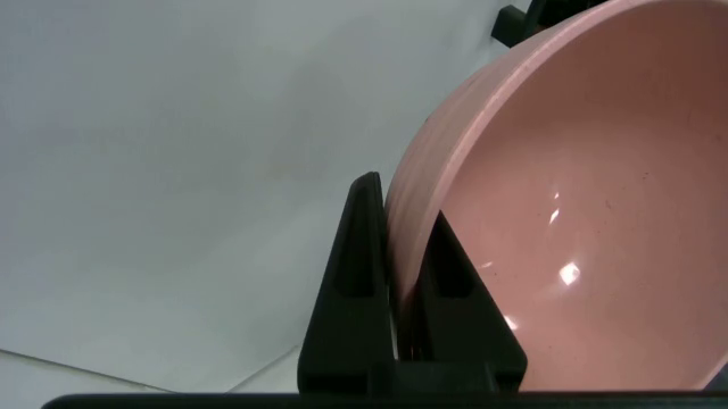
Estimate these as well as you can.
The distance from the camera to the bowl at 569,227 is 7 in.
In camera coordinates, the spot at 94,337 has a depth of 9 in.
The camera sees the spot at 247,295 at a depth of 12 in.
The spot at 686,105 lies at roughly 5 in from the camera.
